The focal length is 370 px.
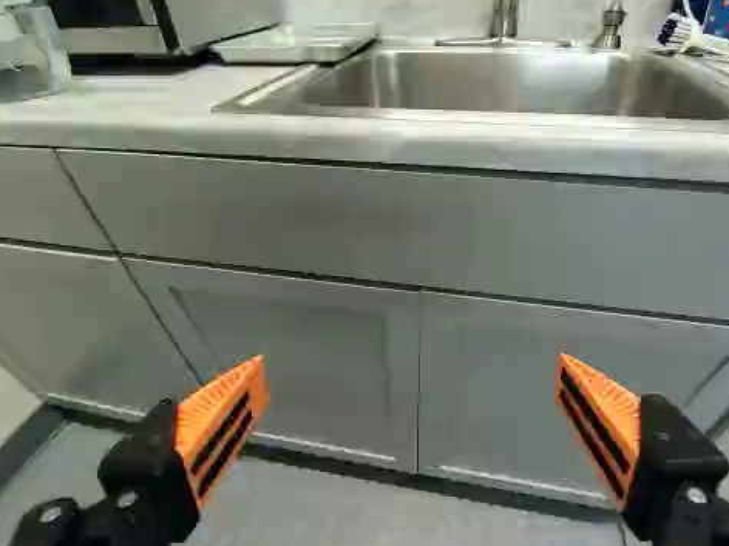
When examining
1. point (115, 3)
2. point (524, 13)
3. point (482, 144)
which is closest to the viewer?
point (482, 144)

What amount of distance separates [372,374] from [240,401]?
48.3 cm

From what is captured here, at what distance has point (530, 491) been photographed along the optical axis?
0.721 m

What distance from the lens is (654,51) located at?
1.955 ft

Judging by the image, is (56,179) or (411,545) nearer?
(56,179)

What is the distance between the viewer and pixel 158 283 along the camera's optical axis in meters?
0.603

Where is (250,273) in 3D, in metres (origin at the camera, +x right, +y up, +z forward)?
(-0.155, -0.003, 0.534)

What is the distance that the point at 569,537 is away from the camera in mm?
717

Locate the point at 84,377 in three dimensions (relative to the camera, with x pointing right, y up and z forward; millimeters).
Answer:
(-629, -238, 901)

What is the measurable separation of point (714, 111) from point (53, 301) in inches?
41.76

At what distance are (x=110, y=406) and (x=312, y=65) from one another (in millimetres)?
928

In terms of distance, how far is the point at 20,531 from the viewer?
0.104m

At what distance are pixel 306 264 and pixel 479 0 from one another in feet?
2.215

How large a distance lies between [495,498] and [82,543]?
89.4cm

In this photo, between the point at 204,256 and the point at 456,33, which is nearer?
the point at 204,256

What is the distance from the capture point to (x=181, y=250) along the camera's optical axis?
54.6cm

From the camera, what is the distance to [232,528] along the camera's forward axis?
815mm

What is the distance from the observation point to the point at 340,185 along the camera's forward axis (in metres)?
0.408

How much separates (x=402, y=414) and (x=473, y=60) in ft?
2.251

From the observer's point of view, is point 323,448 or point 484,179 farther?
point 323,448

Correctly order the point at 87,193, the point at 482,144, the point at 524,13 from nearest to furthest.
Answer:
1. the point at 482,144
2. the point at 87,193
3. the point at 524,13

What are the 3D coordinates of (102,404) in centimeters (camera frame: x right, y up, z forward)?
(-64.2, -32.9, 97.8)

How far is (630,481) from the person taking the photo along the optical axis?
107mm
